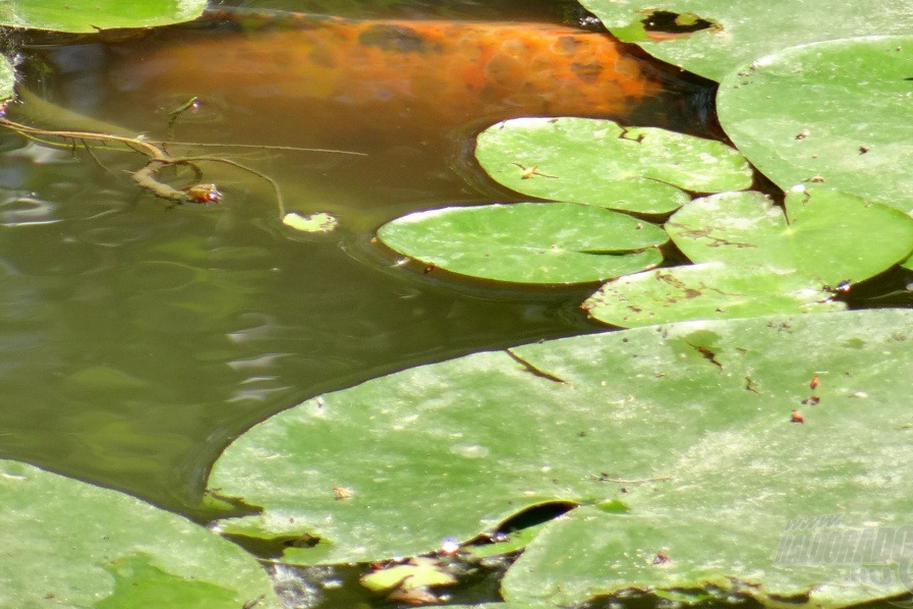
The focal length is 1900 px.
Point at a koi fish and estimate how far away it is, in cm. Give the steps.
Location: (385, 74)
Endpoints: (114, 74), (693, 86)
Size in pixels = √((693 - 114)² + (86 - 74)²) = 579 px
Physical size ≈ 36.9 cm
Distance from the camera = focal length · physical size / size in pixels = 1900 · 36.9 / 579 = 121.1 cm
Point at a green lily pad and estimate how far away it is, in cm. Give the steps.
Location: (527, 241)
Endpoints: (379, 236), (663, 241)
Size in pixels = √((663 - 379)² + (241 - 236)²) = 284 px
Physical size ≈ 15.9 cm
Distance from the camera = focal length · physical size / size in pixels = 1900 · 15.9 / 284 = 106.4 cm
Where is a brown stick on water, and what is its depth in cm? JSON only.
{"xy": [152, 163], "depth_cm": 114.4}
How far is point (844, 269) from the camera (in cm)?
102.0
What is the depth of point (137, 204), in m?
1.116
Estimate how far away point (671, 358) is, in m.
0.973
